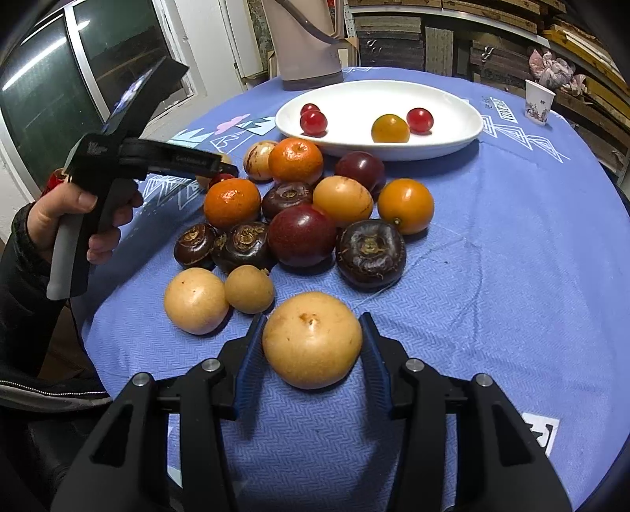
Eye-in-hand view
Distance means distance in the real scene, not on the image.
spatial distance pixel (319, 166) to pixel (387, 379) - 0.171 m
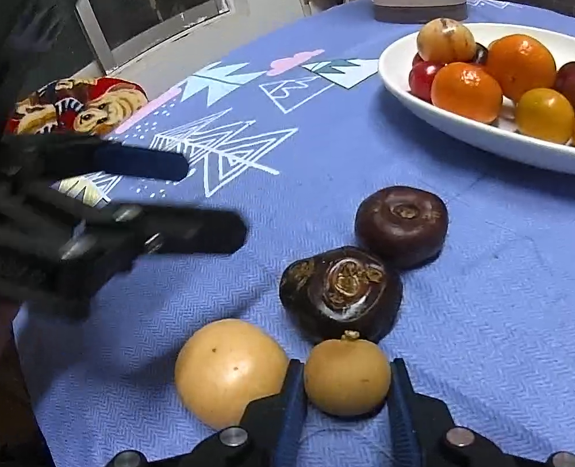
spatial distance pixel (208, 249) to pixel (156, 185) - 0.172 m
